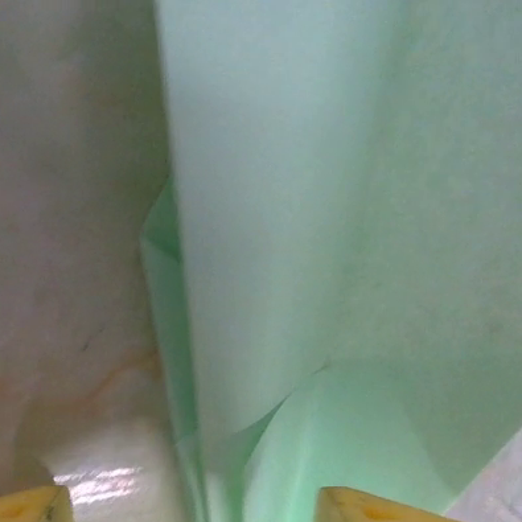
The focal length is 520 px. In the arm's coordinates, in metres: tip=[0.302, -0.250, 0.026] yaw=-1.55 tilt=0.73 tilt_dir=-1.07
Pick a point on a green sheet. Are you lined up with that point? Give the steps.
Green sheet: at (373, 304)
Going straight down, the gripper lands at: (150, 451)
Gap right in the picture ~ 0.067 m
Gap up in the picture ~ 0.025 m
Picture right, in the arm's axes = (cos(yaw), sin(yaw)) = (cos(-1.55), sin(-1.55)) = (0.021, -1.000)
Picture up, in the arm's axes = (-sin(yaw), cos(yaw)) = (1.000, 0.021)
Move = gap right * picture right + gap up * picture up = 0.067 * (0.021, -1.000) + 0.025 * (1.000, 0.021) = (0.026, -0.066) m
Target = tip + move = (0.302, -0.250) + (0.026, -0.066) = (0.328, -0.316) m
Length of the move = sqrt(0.026**2 + (-0.066)**2) = 0.071 m
Lined up (within 0.02 m)? 0.071 >= 0.02, so no
